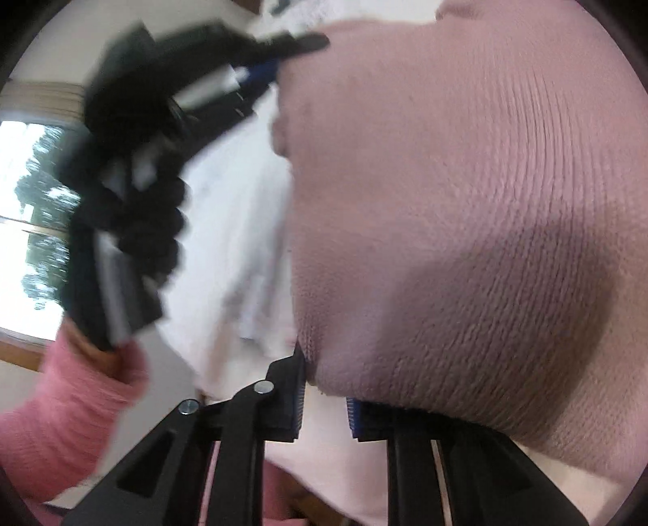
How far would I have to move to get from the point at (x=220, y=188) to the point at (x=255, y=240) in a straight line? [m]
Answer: 0.258 m
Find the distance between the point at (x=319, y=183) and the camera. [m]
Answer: 0.110 m
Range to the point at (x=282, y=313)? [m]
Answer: 0.260 m
